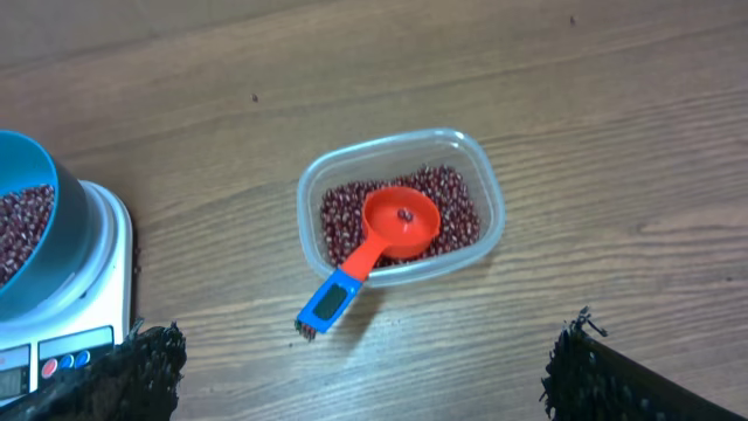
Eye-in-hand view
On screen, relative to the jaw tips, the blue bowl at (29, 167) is higher.
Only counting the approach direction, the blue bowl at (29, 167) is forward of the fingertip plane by 0.261 metres.
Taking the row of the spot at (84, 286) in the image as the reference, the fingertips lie below it.
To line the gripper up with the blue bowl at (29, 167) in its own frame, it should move 0.321 metres left and 0.040 metres down.
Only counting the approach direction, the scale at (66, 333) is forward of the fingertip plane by 0.183 metres.
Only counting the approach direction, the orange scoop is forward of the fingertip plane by 0.236 metres.
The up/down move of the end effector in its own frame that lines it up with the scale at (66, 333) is 0.168 metres down.
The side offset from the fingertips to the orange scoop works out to 0.026 metres right.
